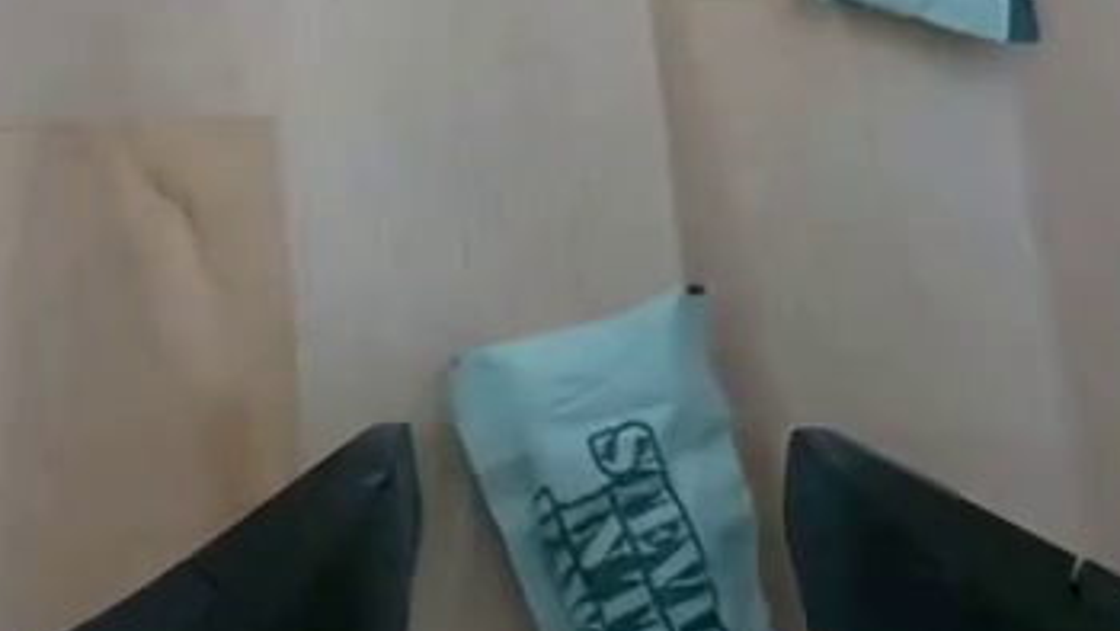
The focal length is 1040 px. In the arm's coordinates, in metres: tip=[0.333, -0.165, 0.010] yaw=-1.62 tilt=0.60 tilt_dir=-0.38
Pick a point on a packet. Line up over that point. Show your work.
Packet: at (628, 587)
Going straight down, the gripper lands at: (604, 472)
Offset right in the image: about 0.001 m
Offset up in the image: about -0.011 m
Image right, in the arm's axes = (cos(yaw), sin(yaw)) = (cos(-1.62), sin(-1.62)) = (-0.049, -0.999)
Image up, in the arm's axes = (-sin(yaw), cos(yaw)) = (0.999, -0.049)
Move = offset right * image right + offset up * image up = 0.001 * (-0.049, -0.999) + (-0.011) * (0.999, -0.049) = (-0.011, 0.000) m
Target = tip + move = (0.333, -0.165) + (-0.011, 0.000) = (0.322, -0.165) m
Distance to move = sqrt((-0.011)^2 + 0.000^2) = 0.011 m
Lined up before the move (within 0.02 m)? 0.011 < 0.02, so yes
